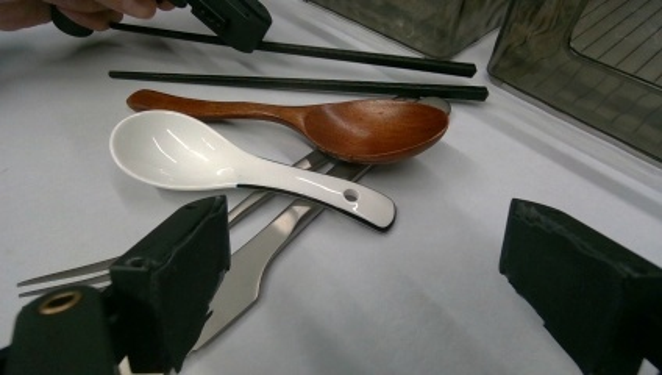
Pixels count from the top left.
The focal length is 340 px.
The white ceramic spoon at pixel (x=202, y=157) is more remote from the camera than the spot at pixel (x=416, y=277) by 30 millimetres.
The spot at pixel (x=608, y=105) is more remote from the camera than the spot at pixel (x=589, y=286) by 91 millimetres.
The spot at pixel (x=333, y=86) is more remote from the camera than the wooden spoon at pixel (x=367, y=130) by 50 millimetres.
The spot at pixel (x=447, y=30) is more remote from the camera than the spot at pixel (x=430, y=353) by 86 millimetres.
